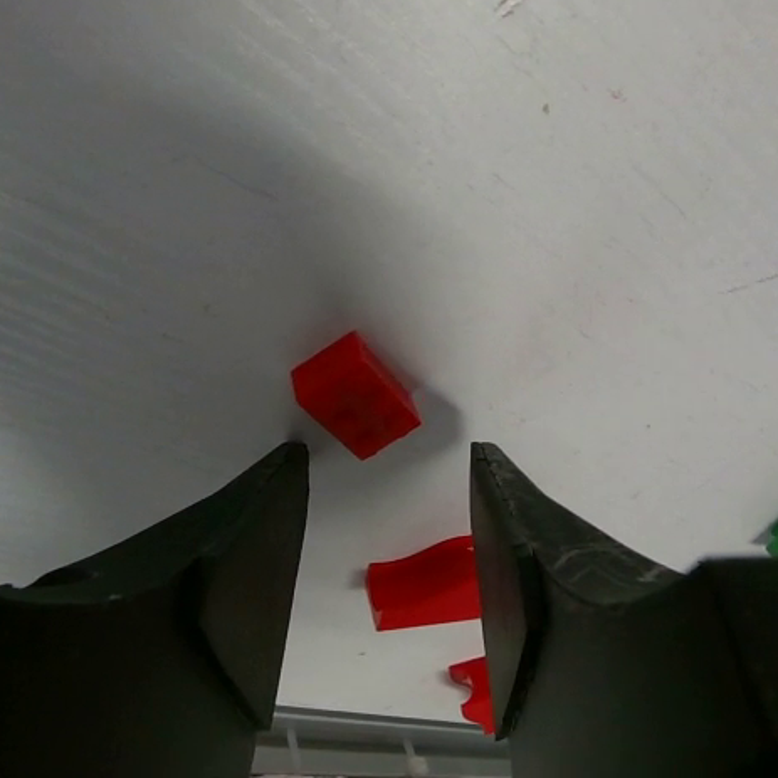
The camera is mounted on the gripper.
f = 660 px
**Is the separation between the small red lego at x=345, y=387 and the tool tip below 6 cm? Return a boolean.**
true

